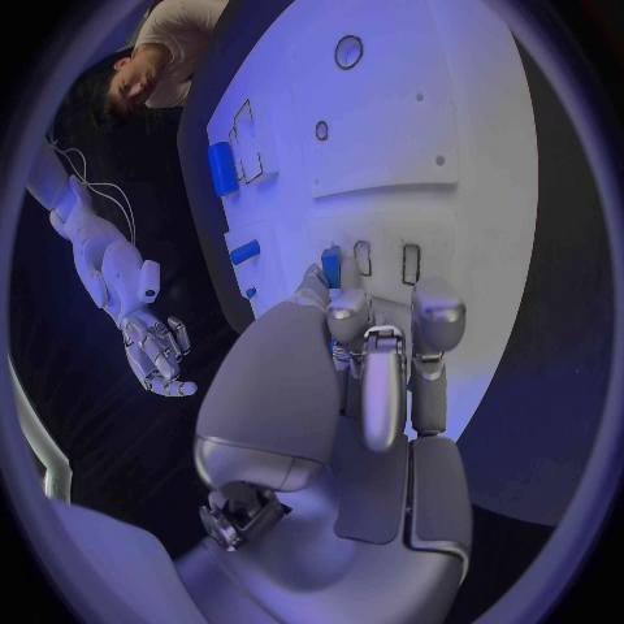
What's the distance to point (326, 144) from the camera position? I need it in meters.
0.107 m.
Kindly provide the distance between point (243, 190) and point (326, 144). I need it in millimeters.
155 mm.
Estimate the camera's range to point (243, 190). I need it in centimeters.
21.2 cm.
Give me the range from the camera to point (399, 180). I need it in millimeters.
87 mm.
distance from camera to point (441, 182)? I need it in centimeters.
7.2 cm.
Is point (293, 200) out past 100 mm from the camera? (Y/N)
Y.
